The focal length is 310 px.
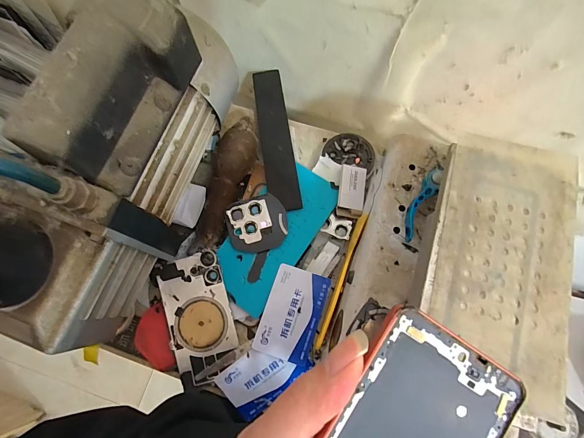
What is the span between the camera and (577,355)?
0.706 m

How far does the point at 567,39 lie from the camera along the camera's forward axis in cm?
27.3

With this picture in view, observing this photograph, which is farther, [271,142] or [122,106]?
[271,142]

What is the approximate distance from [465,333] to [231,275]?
0.206m

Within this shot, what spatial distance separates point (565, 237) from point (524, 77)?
0.610ft

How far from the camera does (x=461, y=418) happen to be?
0.456ft

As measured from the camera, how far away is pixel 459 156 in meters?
0.223

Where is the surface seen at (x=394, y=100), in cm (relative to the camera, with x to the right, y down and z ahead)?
(12.0, -13.9, 37.9)

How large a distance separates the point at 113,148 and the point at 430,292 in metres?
0.229

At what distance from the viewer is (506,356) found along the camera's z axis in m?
0.187

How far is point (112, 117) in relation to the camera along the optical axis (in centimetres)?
19.9

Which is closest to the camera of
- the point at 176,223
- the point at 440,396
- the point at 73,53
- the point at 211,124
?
the point at 440,396

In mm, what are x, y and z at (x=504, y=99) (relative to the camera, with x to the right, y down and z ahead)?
(219, -123, 339)

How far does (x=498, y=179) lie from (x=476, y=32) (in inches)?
6.13

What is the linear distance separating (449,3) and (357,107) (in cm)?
15.4

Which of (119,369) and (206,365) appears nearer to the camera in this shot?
(206,365)

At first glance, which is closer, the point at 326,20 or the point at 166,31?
the point at 166,31

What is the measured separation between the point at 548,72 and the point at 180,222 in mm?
374

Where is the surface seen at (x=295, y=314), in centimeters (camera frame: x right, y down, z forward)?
(0.2, 9.2, 30.0)

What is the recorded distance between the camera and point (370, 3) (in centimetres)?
29.2

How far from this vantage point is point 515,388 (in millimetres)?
146

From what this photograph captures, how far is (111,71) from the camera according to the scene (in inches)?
7.52

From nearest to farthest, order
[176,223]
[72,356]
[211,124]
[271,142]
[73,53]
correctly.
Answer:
[73,53], [211,124], [176,223], [271,142], [72,356]
